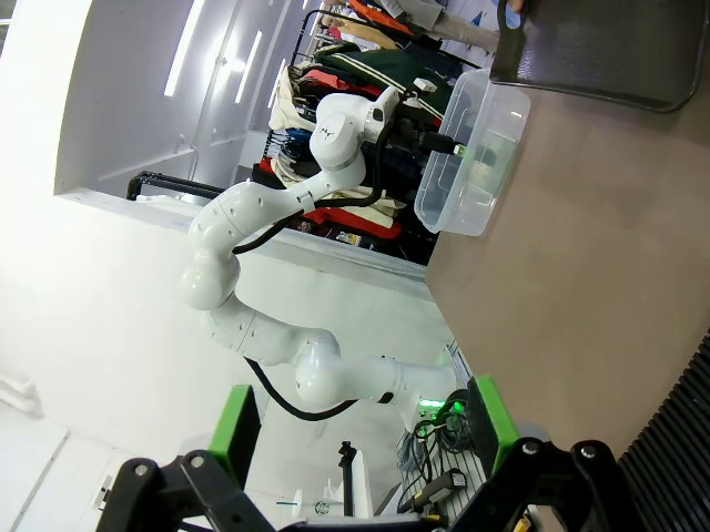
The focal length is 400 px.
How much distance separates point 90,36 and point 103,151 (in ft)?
2.75

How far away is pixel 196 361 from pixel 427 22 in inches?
114.25

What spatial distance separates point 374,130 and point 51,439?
127.09 inches

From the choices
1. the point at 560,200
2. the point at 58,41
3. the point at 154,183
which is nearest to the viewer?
the point at 560,200

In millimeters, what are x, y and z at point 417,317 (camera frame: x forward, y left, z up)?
(2105, -327, -225)

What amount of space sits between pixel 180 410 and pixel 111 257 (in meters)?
1.06

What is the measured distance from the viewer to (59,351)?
211.1cm

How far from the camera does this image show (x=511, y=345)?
1.834 feet

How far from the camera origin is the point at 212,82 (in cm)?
376.6

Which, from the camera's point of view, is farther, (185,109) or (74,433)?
(185,109)

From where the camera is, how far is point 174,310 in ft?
6.62

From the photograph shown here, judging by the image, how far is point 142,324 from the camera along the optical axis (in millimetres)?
2046

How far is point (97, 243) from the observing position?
1.85m

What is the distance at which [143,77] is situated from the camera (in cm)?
230.6

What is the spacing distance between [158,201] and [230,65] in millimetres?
2859

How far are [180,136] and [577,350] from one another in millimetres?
3952

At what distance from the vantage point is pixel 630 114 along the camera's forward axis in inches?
15.31

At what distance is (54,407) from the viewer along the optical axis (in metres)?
2.31

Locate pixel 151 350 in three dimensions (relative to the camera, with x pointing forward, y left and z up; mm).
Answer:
(2114, 1202, -444)

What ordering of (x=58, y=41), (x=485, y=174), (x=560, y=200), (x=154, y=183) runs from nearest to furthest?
(x=560, y=200) → (x=485, y=174) → (x=58, y=41) → (x=154, y=183)

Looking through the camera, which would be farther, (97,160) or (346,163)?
(97,160)

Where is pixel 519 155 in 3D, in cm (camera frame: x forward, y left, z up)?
(67.2, -30.0, 22.0)

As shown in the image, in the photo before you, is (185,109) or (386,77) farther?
(185,109)
